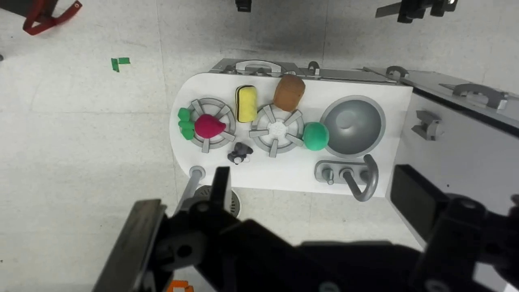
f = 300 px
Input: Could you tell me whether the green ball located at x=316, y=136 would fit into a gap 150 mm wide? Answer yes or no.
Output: Yes
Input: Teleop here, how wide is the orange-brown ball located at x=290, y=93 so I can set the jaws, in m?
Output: 0.059 m
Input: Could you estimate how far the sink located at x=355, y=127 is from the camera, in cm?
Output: 74.3 cm
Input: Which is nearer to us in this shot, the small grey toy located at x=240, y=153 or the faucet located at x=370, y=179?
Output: The faucet
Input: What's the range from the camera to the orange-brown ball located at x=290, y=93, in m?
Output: 0.636 m
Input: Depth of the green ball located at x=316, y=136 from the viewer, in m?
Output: 0.681 m
